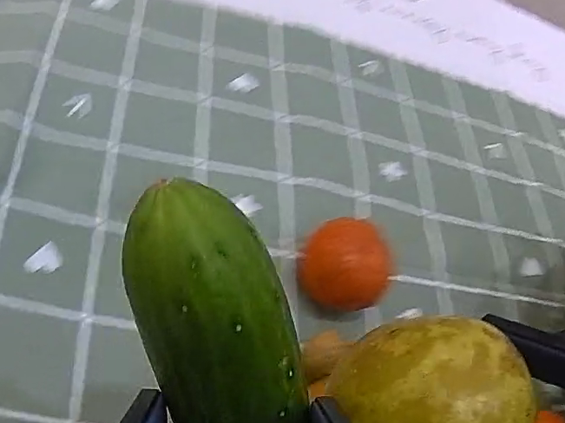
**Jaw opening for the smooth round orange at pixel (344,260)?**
about 1.8in

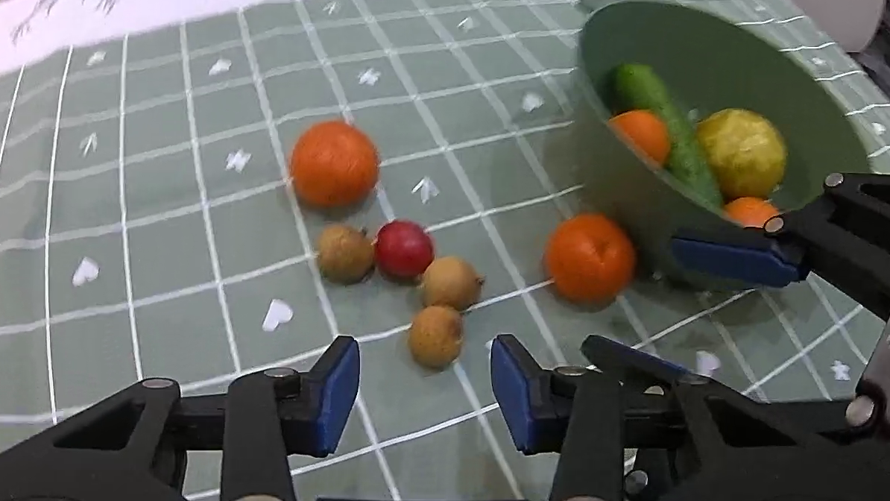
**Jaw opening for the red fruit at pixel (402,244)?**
about 1.1in

